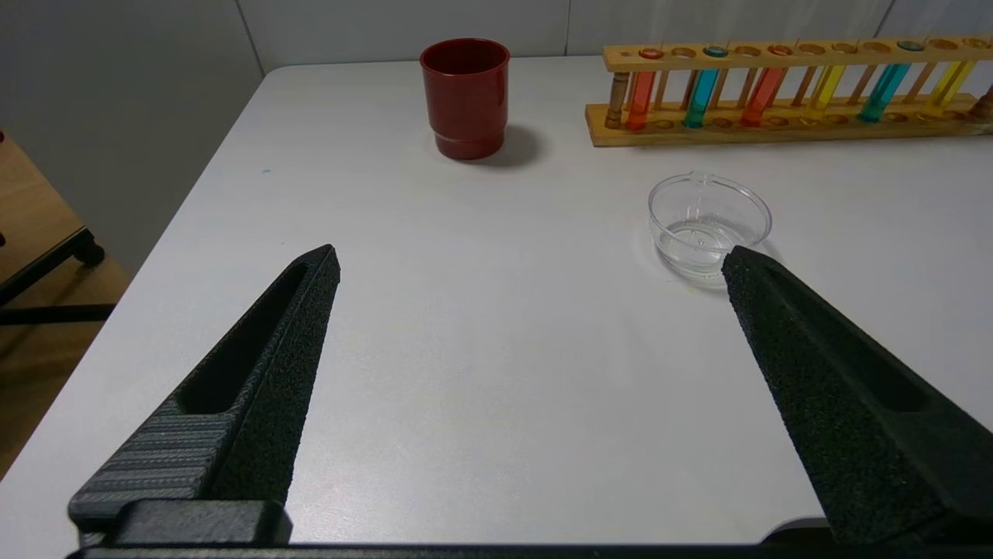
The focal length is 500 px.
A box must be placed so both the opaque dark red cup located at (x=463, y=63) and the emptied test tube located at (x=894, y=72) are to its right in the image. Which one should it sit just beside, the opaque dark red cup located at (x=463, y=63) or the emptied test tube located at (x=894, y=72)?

the opaque dark red cup

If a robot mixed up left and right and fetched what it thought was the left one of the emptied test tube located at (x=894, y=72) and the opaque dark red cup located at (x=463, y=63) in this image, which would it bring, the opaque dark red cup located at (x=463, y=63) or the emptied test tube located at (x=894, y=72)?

the emptied test tube

